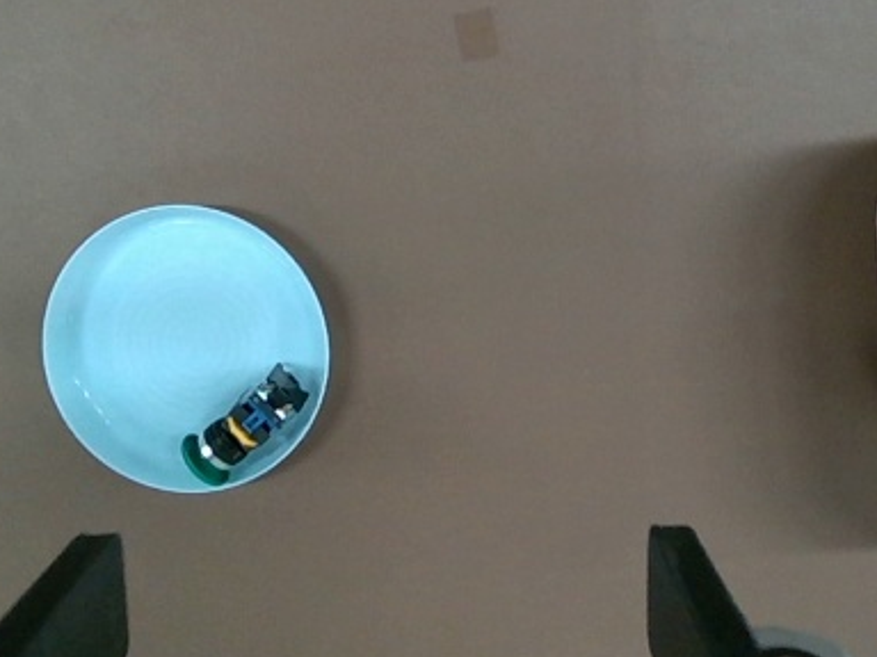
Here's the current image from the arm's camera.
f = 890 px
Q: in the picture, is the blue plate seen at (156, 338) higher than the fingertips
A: yes
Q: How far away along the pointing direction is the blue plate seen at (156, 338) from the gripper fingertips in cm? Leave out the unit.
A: 40.6
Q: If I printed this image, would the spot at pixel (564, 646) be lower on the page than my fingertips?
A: yes
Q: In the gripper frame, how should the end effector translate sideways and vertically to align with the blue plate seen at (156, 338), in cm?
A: left: 18.0, down: 5.7
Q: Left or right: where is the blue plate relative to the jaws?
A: left
